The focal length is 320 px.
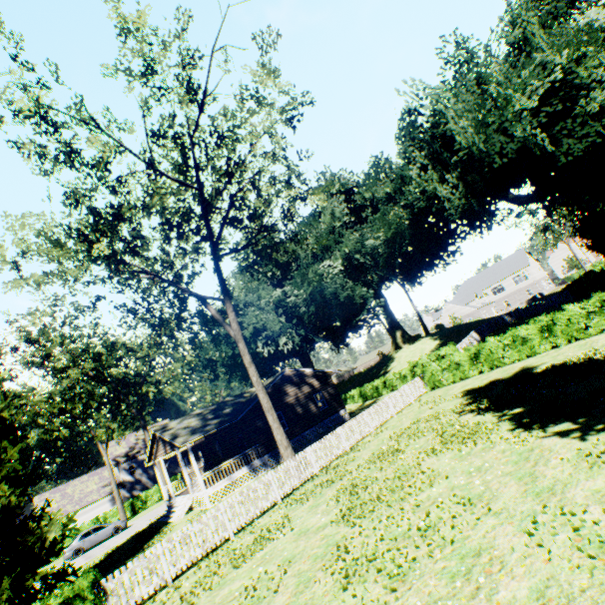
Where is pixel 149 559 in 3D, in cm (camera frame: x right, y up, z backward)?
(-533, -894, -1095)

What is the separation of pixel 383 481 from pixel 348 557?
3964 millimetres

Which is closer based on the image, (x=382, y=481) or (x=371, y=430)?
(x=382, y=481)

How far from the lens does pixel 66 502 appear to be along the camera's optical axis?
152 feet

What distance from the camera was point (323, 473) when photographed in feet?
51.0

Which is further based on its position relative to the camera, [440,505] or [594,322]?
[594,322]

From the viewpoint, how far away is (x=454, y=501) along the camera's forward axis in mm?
7545

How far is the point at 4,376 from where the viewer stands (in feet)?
54.9

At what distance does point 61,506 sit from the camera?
150ft

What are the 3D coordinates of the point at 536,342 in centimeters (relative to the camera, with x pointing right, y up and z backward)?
(1372, -238, -1873)

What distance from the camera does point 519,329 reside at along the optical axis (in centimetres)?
1934

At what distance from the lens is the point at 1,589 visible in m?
11.4

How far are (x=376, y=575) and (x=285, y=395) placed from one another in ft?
72.9

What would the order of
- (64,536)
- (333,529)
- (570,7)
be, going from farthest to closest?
(570,7) → (64,536) → (333,529)

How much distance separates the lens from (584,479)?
6.21 metres

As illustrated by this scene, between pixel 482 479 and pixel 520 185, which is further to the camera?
pixel 520 185

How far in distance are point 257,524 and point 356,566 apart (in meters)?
7.52

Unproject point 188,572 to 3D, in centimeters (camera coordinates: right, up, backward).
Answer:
(-413, -975, -1136)

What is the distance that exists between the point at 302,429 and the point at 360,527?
19651 mm

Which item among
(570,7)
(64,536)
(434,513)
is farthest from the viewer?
(570,7)

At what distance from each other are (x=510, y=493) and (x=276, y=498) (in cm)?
1049

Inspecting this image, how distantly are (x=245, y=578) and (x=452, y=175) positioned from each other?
29.5 m

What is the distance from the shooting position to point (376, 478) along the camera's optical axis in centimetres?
1144
